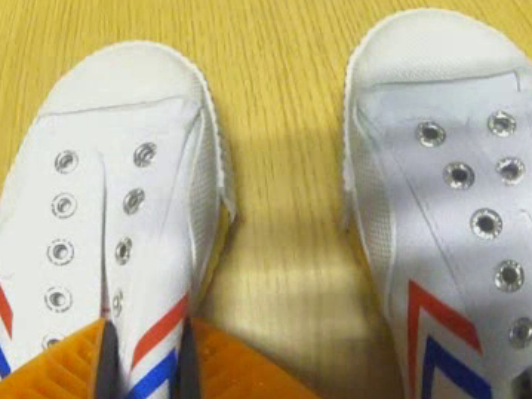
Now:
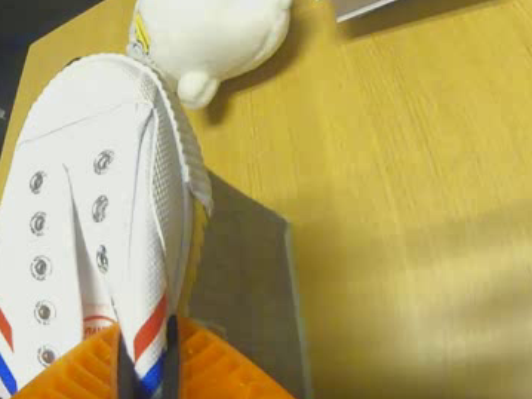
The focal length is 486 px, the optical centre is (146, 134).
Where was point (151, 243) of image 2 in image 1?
moved
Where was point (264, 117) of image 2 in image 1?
out of view
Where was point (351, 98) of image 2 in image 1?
out of view
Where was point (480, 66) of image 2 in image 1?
out of view
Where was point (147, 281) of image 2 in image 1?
moved
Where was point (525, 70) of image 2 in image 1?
out of view
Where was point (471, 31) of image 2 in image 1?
out of view
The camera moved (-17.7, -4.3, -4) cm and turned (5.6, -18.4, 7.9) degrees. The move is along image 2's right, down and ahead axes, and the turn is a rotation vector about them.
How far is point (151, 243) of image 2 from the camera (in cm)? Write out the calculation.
In image 1: it moved, so can't triangulate
Depth ≈ 13.5 cm
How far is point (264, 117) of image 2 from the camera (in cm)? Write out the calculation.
In image 1: out of view, so can't triangulate
Depth ≈ 44.7 cm
